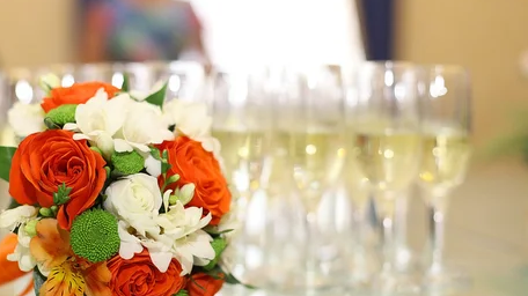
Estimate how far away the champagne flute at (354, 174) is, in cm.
129.6
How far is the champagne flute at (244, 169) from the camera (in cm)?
124.0
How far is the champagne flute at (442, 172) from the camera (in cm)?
123.5
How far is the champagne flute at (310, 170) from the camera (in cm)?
123.2
